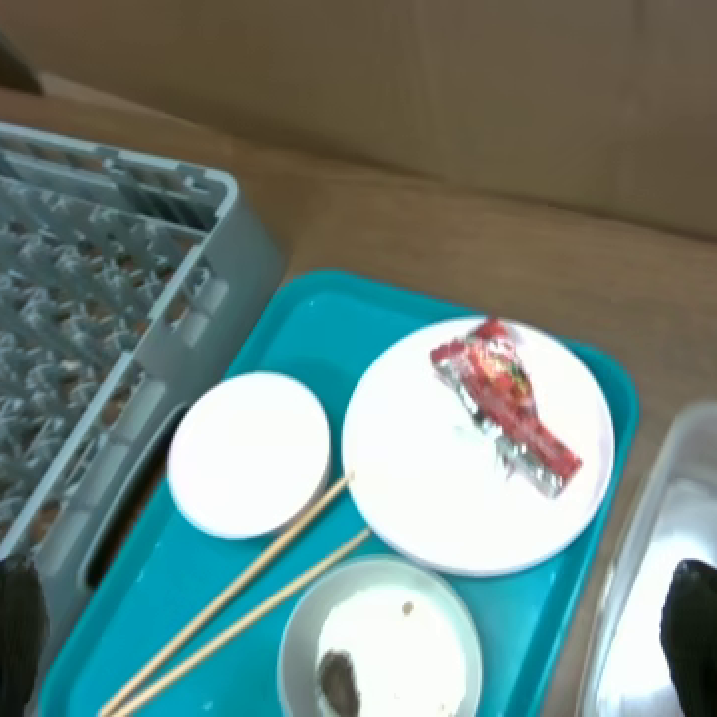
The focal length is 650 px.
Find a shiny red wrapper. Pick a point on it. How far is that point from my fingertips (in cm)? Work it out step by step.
Where the fingertips would meet: pixel (349, 593), depth ≈ 9.5 cm
Shiny red wrapper: pixel (478, 365), depth ≈ 46.1 cm
Ahead = object depth − fingertip depth = 46.1 − 9.5 = 36.6 cm
Right of the fingertips ≈ 9.1 cm
Down from the fingertips ≈ -2.8 cm
Straight-line distance = √(ahead² + right² + down²) = √(36.6² + 9.1² + (-2.8)²) = 37.8 cm
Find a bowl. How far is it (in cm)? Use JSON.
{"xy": [381, 576], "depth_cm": 41.4}
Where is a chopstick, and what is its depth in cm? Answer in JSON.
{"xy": [345, 548], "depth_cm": 44.5}
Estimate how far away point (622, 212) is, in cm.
51.3
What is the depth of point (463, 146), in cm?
53.2
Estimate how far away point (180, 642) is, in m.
0.442
